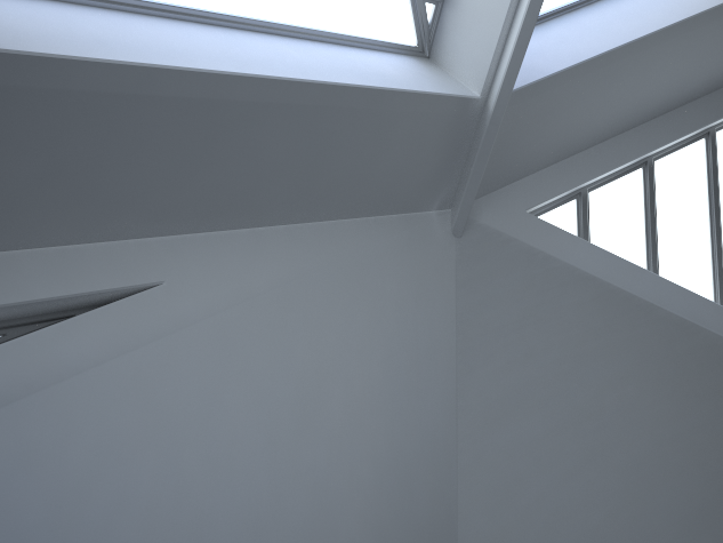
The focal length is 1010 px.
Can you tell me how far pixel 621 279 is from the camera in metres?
16.1

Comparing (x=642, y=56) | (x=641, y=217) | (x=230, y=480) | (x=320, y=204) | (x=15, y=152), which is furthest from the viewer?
(x=641, y=217)

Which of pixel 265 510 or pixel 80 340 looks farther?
pixel 265 510

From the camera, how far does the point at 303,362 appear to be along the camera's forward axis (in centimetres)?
1205

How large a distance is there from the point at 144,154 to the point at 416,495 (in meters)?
6.39

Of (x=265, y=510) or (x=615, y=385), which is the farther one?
(x=615, y=385)

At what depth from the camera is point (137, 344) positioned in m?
9.95

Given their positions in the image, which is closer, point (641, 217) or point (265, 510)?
point (265, 510)

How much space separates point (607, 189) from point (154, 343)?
9623 mm

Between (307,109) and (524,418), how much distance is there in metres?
6.43

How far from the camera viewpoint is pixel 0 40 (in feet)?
26.2

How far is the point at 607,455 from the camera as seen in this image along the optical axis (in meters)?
15.4

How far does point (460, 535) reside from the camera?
14.5 m

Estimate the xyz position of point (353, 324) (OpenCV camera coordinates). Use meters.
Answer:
(-0.10, 0.68, 13.02)

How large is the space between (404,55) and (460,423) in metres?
5.35

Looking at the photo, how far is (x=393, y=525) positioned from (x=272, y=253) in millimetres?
4013

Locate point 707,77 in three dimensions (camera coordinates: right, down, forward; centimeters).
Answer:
(585, -329, 1694)

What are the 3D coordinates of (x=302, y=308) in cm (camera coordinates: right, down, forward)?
(-70, 44, 1217)

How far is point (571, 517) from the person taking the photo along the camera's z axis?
15.0 meters

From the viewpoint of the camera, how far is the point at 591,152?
16541 mm

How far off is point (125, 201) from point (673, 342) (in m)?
9.70

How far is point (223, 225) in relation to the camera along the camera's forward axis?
11428mm

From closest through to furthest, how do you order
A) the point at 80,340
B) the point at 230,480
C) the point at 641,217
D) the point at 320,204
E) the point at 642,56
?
the point at 80,340 < the point at 230,480 < the point at 320,204 < the point at 642,56 < the point at 641,217
